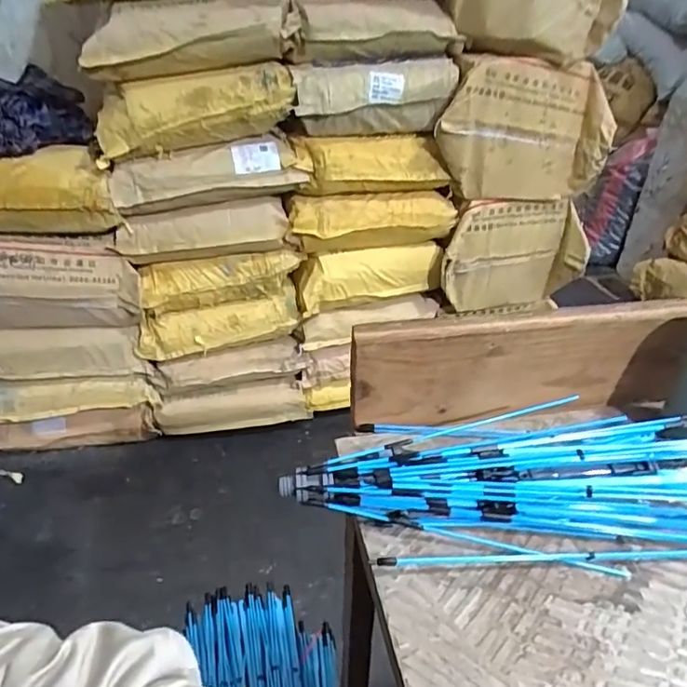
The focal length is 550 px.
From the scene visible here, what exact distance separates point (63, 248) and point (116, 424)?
1.599 ft

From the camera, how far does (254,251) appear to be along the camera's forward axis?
135.9 centimetres

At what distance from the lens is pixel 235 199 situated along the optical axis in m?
1.27

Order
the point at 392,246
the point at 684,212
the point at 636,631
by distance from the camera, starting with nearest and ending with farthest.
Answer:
the point at 636,631
the point at 392,246
the point at 684,212

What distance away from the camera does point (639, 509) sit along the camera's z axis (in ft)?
1.25

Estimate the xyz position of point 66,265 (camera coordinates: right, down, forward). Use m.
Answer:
(-0.615, -0.173, 1.212)

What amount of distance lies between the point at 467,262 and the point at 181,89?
2.588ft

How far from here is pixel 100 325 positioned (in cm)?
131.0

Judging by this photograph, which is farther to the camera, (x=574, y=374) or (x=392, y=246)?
(x=392, y=246)

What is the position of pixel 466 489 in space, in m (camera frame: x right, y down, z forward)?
(0.085, 0.100, 0.376)

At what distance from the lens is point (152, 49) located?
1112 millimetres

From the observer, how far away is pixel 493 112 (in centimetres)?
122.4

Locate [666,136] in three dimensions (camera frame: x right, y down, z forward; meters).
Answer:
(1.228, -0.786, 2.070)

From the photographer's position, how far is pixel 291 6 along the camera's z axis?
109.8 centimetres

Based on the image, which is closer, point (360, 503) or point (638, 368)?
point (360, 503)

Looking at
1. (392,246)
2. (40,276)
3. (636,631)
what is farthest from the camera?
(392,246)

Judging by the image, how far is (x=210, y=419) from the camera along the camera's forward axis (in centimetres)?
147.9

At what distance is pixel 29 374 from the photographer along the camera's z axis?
129.4 cm

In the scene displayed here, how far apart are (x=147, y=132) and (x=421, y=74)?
0.61m

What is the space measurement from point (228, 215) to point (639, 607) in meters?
1.16

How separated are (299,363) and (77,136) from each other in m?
0.74

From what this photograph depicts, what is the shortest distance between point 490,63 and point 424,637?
1173 mm
